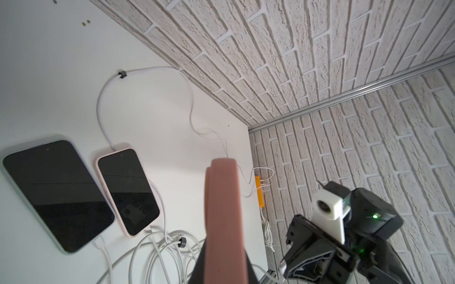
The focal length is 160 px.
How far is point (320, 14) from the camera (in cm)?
40.9
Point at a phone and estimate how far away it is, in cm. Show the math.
Location: (119, 168)
Edges: (112, 153), (145, 228)
Size in pixels = √((145 - 112)² + (228 - 153)²) = 82 px
Physical size ≈ 15.0 cm
Depth = focal length · physical size / size in pixels = 160 · 15.0 / 82 = 29.3 cm
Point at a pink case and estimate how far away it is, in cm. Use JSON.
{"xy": [97, 168], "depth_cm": 27.3}
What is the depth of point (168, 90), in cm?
46.5
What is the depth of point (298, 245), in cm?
9.1
